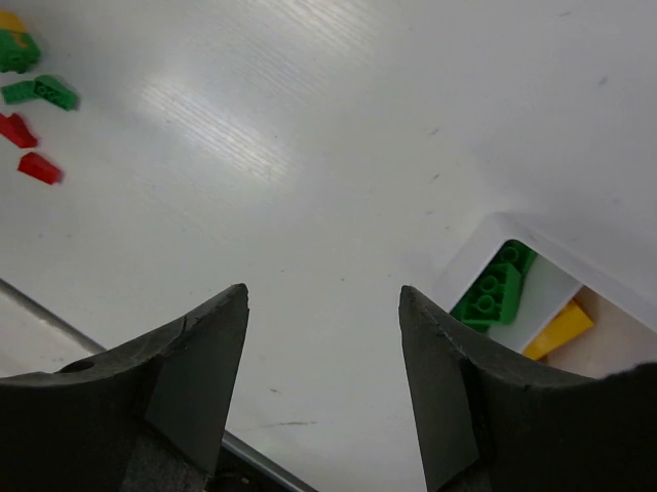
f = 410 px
How far is the spot at (5, 261) located from the white tray at (467, 251)?

50.2 cm.

Check whether the distance from the camera to the white tray at (467, 251) is below 19 cm. Return a boolean.

False

I want to know how far the spot at (9, 157) is from the camera.

40.7 cm.

Is the spot at (290, 379) less than 60 cm away from where the picture was taken? Return a boolean.

True

